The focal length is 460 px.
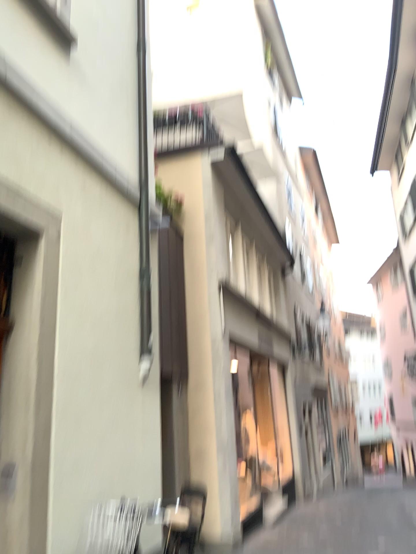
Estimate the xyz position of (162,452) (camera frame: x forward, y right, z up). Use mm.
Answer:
(4422, -442, -1687)

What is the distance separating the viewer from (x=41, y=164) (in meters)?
3.21

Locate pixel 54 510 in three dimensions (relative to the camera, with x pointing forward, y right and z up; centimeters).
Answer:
(282, -94, -143)

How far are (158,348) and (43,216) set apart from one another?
78.6 inches

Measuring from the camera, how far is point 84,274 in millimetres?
3586

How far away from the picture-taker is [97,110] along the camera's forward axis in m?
4.22

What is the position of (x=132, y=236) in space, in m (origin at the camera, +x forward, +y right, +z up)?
(4.64, -0.77, 0.40)

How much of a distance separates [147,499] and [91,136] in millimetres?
3212

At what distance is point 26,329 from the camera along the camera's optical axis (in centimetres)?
301

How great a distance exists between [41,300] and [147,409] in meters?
1.76

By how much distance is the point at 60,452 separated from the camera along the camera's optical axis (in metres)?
2.99

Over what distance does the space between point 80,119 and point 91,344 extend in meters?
1.87

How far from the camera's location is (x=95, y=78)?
4250mm

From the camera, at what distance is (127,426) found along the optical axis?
12.9ft

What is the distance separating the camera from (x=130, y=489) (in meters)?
3.80

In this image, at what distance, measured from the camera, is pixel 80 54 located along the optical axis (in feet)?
13.2

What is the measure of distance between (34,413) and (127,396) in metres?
1.22
